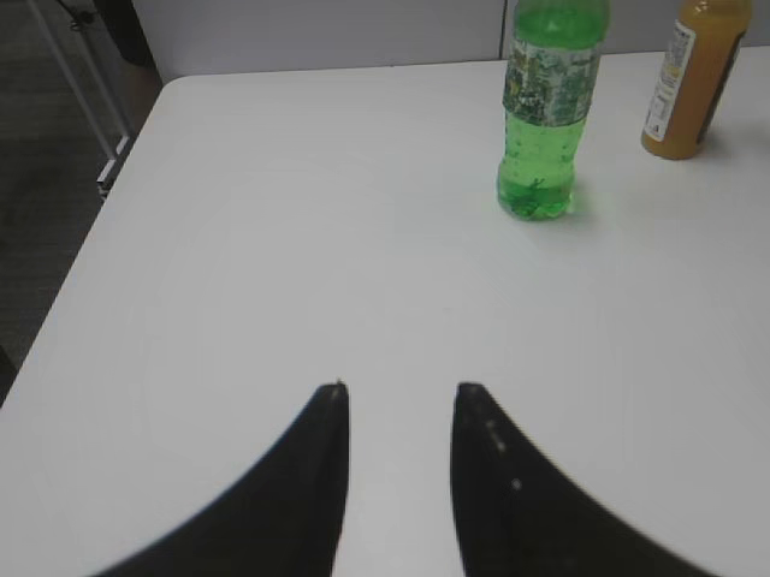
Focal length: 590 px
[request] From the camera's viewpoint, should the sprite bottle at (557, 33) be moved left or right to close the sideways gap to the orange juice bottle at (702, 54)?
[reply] right
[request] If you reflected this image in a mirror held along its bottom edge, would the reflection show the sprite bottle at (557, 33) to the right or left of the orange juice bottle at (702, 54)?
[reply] left
